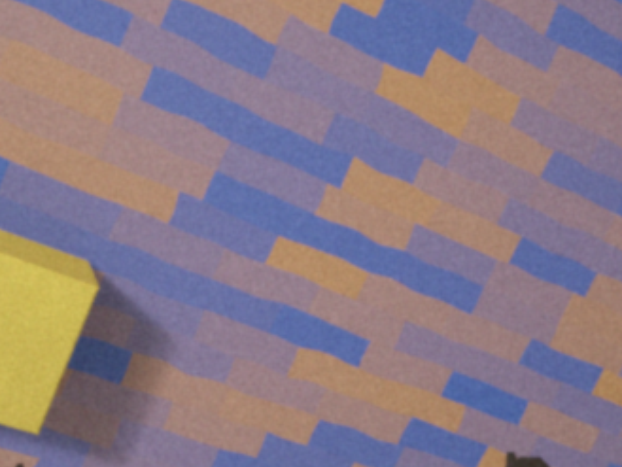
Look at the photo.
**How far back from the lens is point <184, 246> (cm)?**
27.3

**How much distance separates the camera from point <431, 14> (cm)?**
28.7

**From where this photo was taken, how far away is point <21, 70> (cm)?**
24.5

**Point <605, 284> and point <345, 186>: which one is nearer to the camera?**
point <345, 186>

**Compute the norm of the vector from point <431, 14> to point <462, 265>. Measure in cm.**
8.9

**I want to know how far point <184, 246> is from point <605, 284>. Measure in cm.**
16.5

